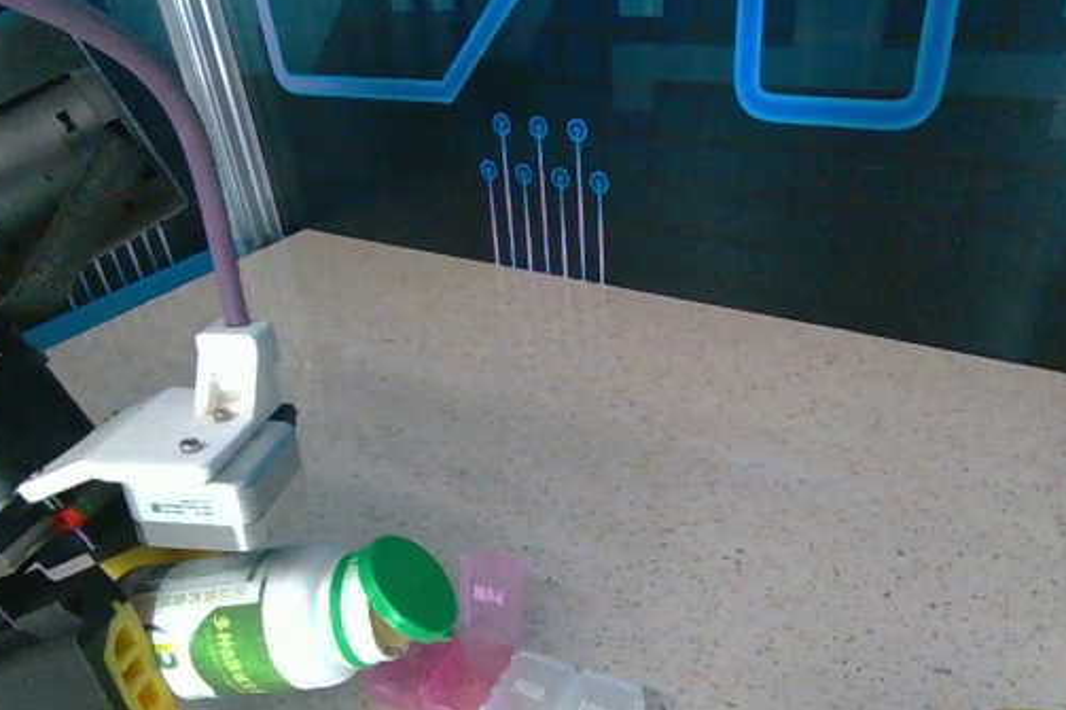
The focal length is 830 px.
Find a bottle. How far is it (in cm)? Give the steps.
Position in the image: (282, 619)
Endpoints: (151, 637), (454, 598)
Apparent size = sqrt((454 - 151)**2 + (637 - 598)**2) = 305 px
Actual size ~ 10.1 cm
Distance = focal length * actual size / apparent size = 830 * 10.1 / 305 = 27.5 cm
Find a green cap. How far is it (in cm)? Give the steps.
Position in the image: (405, 583)
Endpoints: (368, 547), (452, 631)
Apparent size = sqrt((452 - 368)**2 + (631 - 547)**2) = 119 px
Actual size ~ 4.0 cm
Distance = focal length * actual size / apparent size = 830 * 4.0 / 119 = 27.9 cm
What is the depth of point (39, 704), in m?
0.257
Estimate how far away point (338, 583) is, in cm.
26.7
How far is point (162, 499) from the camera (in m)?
0.245
